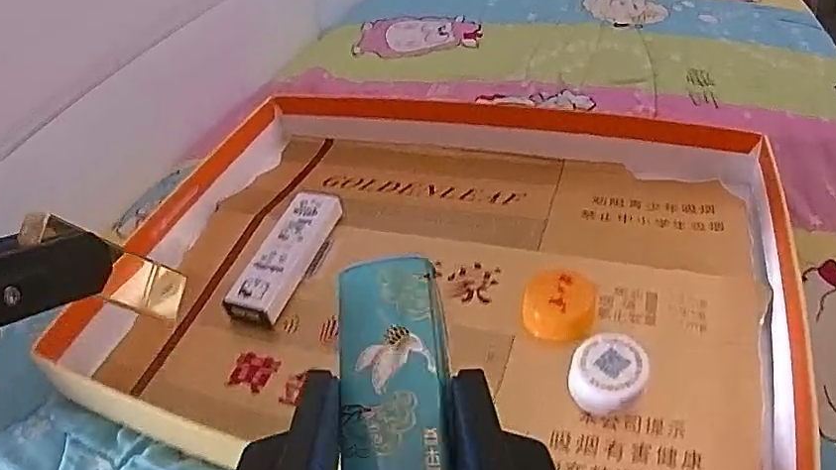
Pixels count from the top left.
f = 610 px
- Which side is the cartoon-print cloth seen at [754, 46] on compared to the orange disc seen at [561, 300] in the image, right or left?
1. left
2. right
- 2
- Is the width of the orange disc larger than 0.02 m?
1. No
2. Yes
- 2
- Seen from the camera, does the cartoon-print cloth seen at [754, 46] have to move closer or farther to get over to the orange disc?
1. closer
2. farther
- 1
